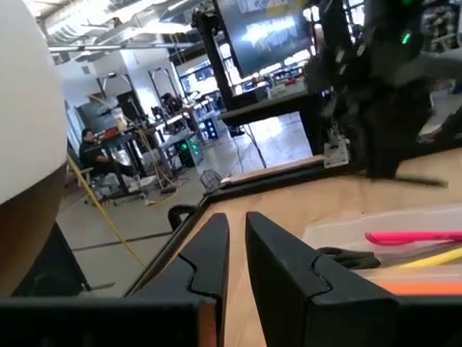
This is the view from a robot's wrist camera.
Which way is the small black-handled scissors, left or right of the gripper jaws?
=> right
What left-right shift would put the TCP in line with the yellow pen near (438, 259)? (in cm)
=> right: 24.8 cm
In camera terms, does the TCP go up or down to point at the small black-handled scissors?
=> down
what move, relative to the hand itself, reaches the pink pen near (384, 238)
(in cm)
=> right: 22.3 cm; down: 18.0 cm; forward: 27.5 cm
What's the distance from my viewpoint to the yellow pen near (438, 259)? (in cm)
=> approximately 36.4 cm
